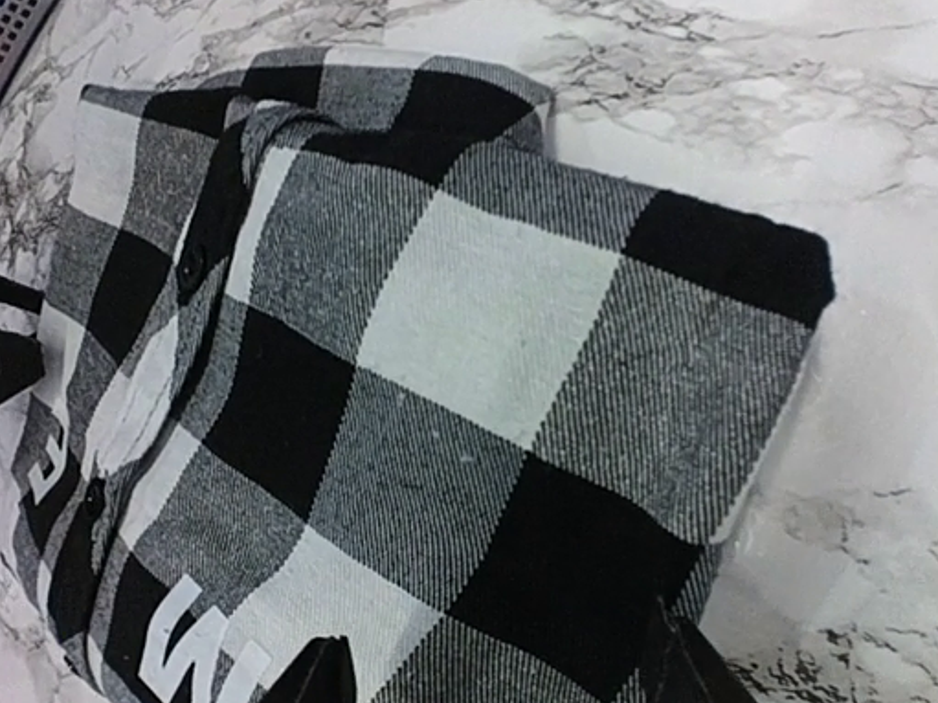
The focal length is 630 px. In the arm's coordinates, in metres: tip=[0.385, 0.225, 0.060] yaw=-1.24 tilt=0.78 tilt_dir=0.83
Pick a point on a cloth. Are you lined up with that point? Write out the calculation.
Cloth: pixel (412, 388)
Where the gripper would land, going straight down: (520, 646)
Error right in the picture ≈ -0.019 m
Error up in the picture ≈ 0.049 m
Picture right, in the arm's axes = (cos(yaw), sin(yaw)) = (cos(-1.24), sin(-1.24)) = (0.325, -0.946)
Picture up, in the arm's axes = (-sin(yaw), cos(yaw)) = (0.946, 0.325)
Move = error right × picture right + error up × picture up = -0.019 × (0.325, -0.946) + 0.049 × (0.946, 0.325) = (0.040, 0.034) m
Target = tip + move = (0.385, 0.225) + (0.040, 0.034) = (0.425, 0.259) m
Length of the move = √(0.040² + 0.034²) = 0.052 m
Lined up (within 0.02 m)? 0.052 ≥ 0.02, so no
